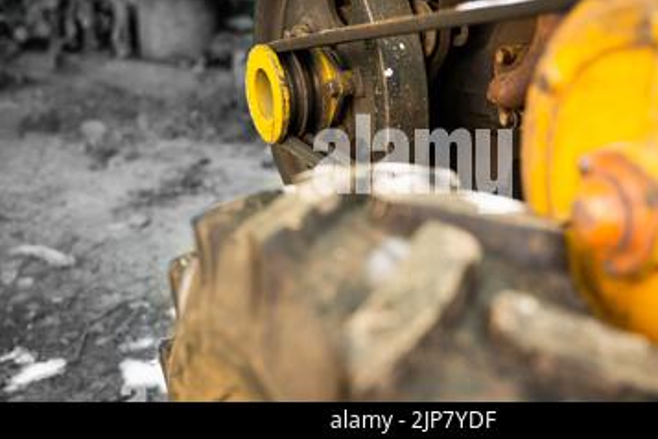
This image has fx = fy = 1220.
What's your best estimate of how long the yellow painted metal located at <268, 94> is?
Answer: 11 centimetres
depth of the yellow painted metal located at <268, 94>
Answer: 139 centimetres
